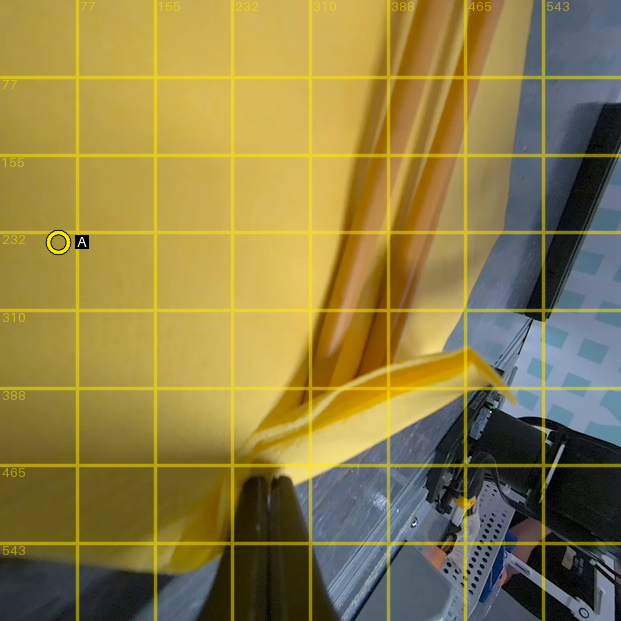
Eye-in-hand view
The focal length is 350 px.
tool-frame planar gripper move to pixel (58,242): left by 0.025 metres, up by 0.075 metres
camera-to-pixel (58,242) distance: 0.042 metres
